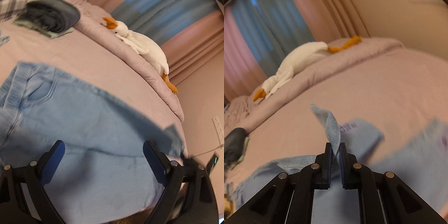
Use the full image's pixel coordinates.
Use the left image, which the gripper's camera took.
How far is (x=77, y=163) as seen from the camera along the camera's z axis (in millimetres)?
160

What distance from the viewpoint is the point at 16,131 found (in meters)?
0.11

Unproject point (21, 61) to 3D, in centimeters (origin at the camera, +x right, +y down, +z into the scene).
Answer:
(-20.8, -12.2, 15.8)

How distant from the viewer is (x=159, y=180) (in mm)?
70

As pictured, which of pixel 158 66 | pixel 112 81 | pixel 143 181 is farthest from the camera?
pixel 158 66

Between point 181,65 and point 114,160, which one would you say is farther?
point 181,65

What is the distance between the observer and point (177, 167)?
0.211 feet

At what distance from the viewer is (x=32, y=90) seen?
0.14 meters

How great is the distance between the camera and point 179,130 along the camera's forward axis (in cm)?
74.4

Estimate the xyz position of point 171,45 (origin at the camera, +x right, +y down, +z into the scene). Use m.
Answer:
(0.856, -0.929, 1.094)

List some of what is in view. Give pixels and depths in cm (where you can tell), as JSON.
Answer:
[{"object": "light blue pants", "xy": [74, 124], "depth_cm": 18.5}, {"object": "white plush goose", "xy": [141, 44], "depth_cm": 65.3}, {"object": "elastic waistband", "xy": [1, 106]}, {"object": "pink bed", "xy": [74, 57], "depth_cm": 29.2}, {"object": "rolled quilt", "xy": [157, 75], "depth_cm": 69.8}]

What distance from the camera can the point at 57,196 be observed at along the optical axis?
107mm

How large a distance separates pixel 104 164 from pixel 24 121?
0.548 feet

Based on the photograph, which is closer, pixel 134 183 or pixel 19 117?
pixel 19 117

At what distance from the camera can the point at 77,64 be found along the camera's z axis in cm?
28.7

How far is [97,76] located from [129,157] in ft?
0.83

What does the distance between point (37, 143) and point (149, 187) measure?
0.31m

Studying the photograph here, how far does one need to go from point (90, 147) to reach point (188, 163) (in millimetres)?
294
